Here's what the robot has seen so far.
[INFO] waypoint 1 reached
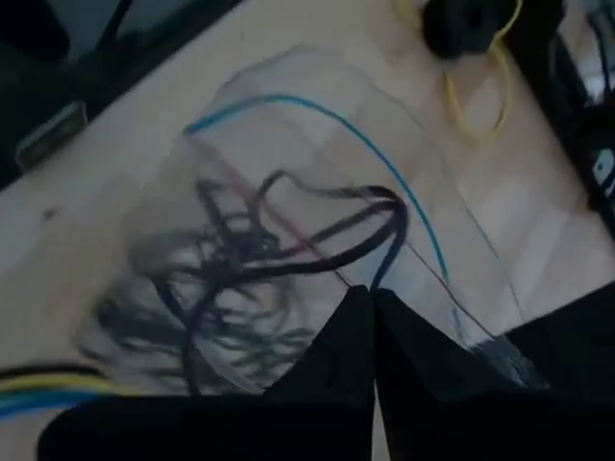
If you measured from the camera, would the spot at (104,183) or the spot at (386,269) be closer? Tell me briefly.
That's the spot at (104,183).

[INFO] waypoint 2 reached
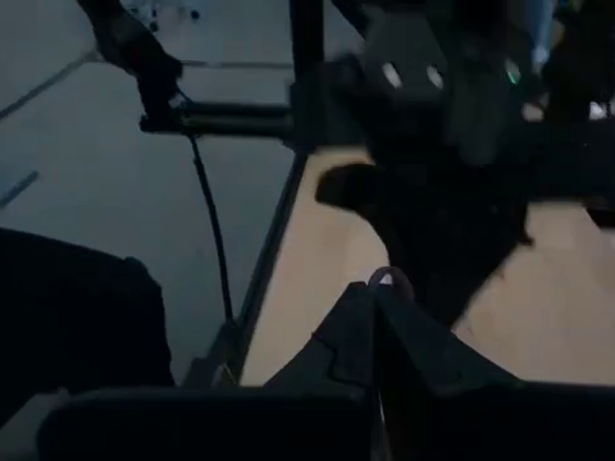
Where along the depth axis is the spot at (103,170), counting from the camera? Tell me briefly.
Close to 1850 millimetres.

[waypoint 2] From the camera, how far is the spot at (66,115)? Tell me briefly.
I'd estimate 2253 millimetres.

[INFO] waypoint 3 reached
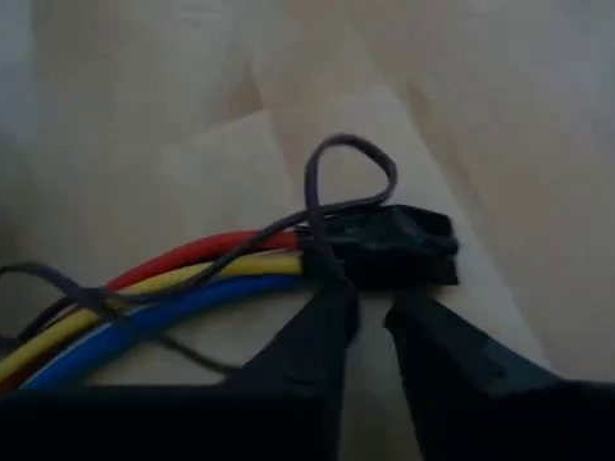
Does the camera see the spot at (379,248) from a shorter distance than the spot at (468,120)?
Yes

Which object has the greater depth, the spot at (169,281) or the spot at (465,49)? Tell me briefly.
The spot at (465,49) is more distant.

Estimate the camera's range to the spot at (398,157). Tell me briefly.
That's 123 millimetres.

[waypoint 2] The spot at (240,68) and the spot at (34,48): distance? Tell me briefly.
1560 millimetres

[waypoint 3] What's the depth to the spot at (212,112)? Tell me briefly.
Around 141 millimetres.

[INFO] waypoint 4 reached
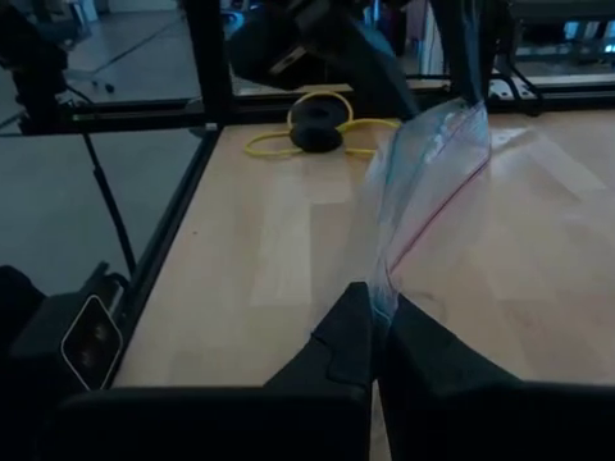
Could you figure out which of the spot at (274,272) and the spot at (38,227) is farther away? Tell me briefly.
Farther: the spot at (38,227)

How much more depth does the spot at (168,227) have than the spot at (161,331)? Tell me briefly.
It's 108 millimetres deeper.

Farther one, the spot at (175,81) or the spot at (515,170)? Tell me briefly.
It's the spot at (175,81).

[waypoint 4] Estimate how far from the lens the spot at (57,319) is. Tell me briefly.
219 millimetres, roughly.

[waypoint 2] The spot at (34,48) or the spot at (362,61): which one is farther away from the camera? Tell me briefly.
The spot at (34,48) is the farther one.

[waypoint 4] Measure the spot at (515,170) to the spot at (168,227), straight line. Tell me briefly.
I get 361 millimetres.

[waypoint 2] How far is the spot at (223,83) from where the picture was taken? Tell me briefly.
2424 millimetres.

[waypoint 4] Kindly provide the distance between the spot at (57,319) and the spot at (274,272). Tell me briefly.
I'd say 148 millimetres.

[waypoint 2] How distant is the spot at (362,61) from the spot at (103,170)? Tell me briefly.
My estimate is 1939 millimetres.

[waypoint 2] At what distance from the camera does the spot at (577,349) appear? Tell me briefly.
Somewhere near 363 millimetres.

